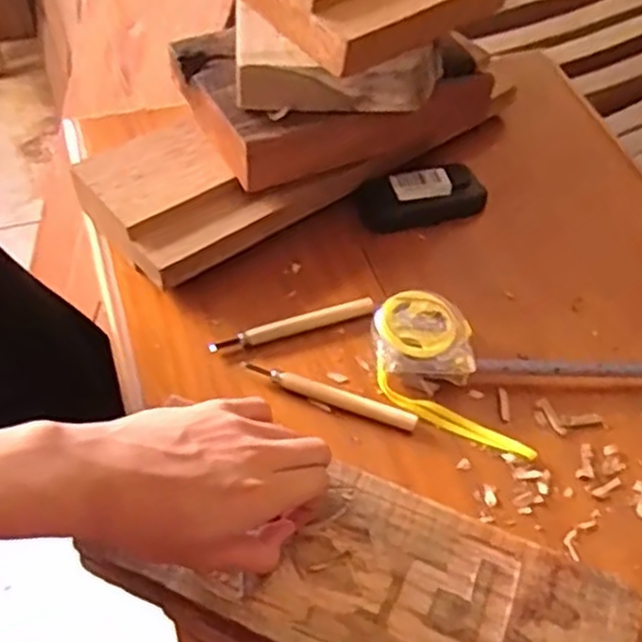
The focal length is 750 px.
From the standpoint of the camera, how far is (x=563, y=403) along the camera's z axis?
537mm

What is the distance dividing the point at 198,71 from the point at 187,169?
7.7 cm

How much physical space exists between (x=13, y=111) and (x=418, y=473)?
5.842ft

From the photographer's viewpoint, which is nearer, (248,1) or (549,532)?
(549,532)

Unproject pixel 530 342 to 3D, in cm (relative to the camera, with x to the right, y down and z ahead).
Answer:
(16.0, 1.7, 57.3)

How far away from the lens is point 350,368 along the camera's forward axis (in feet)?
1.821

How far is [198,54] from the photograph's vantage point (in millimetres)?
627

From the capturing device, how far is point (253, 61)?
0.554 metres

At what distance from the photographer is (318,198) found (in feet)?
2.072

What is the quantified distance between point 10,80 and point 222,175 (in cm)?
165.7

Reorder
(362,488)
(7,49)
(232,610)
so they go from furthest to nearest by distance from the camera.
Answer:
(7,49) > (362,488) > (232,610)

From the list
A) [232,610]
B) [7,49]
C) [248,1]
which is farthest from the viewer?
[7,49]

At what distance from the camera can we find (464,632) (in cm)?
39.9

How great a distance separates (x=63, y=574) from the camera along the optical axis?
1.160 m

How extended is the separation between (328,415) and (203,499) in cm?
16.7

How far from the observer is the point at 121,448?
0.373 metres

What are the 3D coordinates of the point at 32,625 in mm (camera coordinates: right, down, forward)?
(-445, 470, 1143)

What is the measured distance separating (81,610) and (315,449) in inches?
35.98

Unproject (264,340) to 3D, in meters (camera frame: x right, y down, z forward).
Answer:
(-0.042, 0.015, 0.561)

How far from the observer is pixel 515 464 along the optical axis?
50.8 centimetres

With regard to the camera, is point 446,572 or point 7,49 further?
point 7,49

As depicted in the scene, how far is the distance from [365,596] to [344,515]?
4.9 centimetres

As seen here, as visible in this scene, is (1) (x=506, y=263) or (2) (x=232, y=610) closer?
(2) (x=232, y=610)
